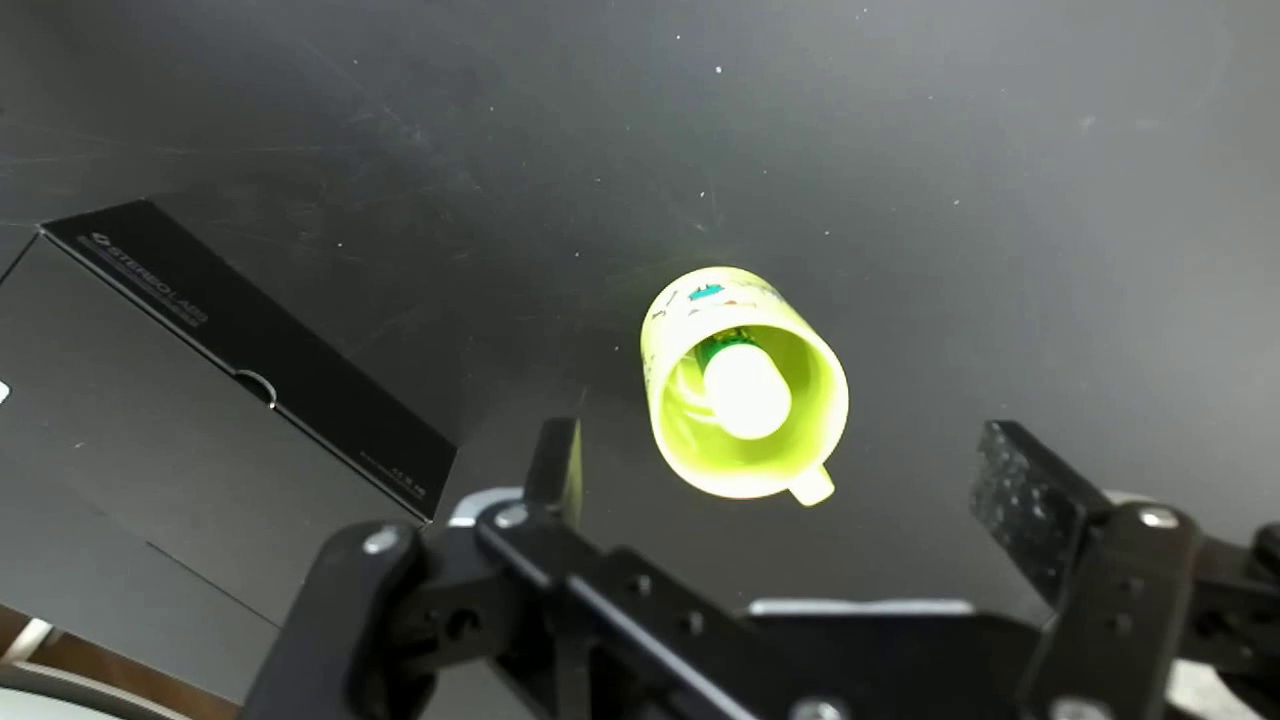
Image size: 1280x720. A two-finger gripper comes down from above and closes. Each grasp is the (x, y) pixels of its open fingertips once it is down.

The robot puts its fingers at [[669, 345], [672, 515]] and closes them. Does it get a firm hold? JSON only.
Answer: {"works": false, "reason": "slips"}

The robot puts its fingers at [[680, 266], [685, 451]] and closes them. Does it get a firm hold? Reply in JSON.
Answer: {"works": false, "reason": "slips"}

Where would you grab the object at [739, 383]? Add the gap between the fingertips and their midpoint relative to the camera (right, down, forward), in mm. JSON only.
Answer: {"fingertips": [[642, 372], [852, 361]], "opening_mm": 90, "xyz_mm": [44, 2, 312]}

